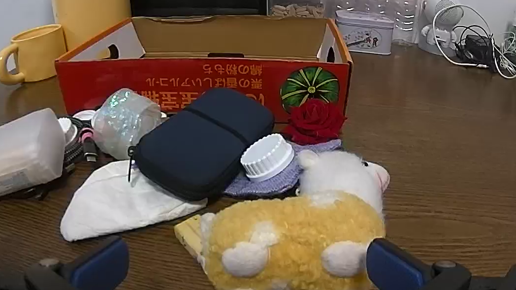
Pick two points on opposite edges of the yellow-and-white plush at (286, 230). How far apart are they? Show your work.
Physical size ≈ 9.9 cm
Opposite edges: (200, 229), (384, 233)
Apparent size = sqrt((384 - 200)^2 + (233 - 229)^2) = 184 px
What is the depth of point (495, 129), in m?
0.378
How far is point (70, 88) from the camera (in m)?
0.383
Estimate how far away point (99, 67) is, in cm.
36.4
